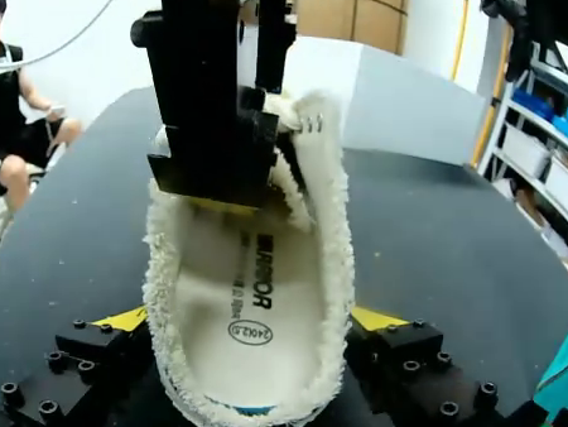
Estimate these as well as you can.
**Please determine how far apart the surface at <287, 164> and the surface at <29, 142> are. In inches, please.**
50.7

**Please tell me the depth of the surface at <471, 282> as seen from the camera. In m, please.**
0.177

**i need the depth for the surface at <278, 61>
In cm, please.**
13.5

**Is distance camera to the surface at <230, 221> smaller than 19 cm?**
Yes

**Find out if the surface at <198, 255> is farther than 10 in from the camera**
No

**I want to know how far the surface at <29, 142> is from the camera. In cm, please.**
73.4

